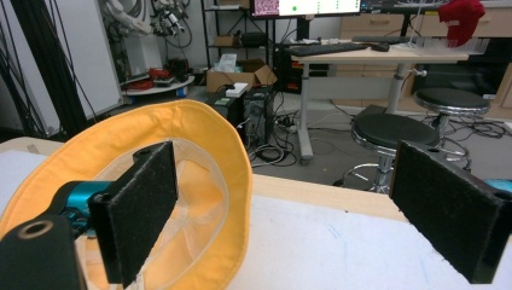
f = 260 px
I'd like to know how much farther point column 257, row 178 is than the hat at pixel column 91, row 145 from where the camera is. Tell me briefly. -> By about 0.15 meters.
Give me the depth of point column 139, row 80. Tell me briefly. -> Estimated at 2.71 meters.
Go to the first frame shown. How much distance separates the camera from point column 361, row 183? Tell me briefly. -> Roughly 1.39 meters.
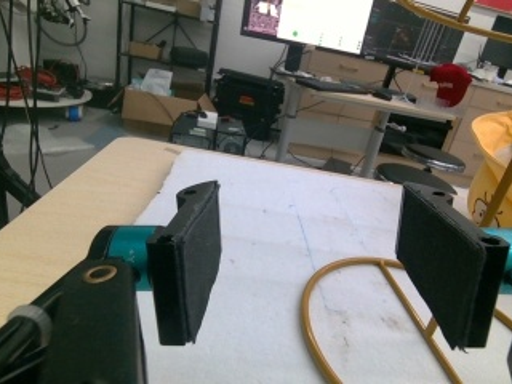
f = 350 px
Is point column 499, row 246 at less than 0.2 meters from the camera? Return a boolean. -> true
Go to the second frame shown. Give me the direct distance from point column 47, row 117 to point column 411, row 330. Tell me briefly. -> approx 2.83 meters
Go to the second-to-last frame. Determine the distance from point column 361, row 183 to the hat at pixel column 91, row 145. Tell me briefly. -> Just about 1.35 meters.
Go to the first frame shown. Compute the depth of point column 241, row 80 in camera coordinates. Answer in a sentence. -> It's roughly 2.52 meters from the lens.
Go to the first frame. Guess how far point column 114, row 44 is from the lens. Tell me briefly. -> Maybe 2.62 meters.
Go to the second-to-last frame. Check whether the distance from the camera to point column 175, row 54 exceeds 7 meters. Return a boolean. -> false
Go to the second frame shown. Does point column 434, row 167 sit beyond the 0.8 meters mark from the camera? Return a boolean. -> true
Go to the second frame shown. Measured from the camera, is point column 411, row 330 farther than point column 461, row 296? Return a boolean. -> true
